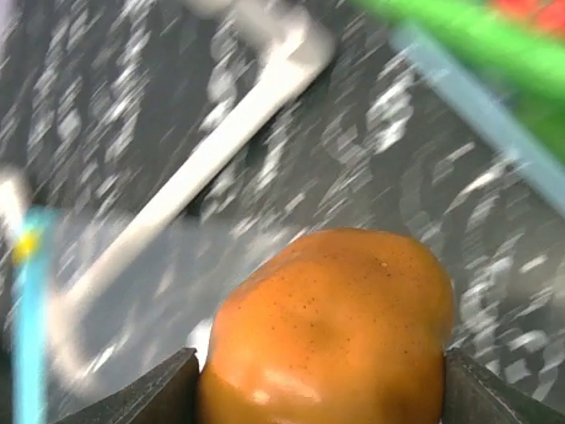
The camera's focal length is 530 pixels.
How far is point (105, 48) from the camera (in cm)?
56.1
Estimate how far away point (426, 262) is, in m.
0.15
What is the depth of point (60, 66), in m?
0.60
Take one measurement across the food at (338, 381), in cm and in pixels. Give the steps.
Real span ≈ 5.8 cm
Edge pixels: (206, 364), (442, 396)
Span in the image = √((442 − 206)² + (396 − 364)²) = 238 px
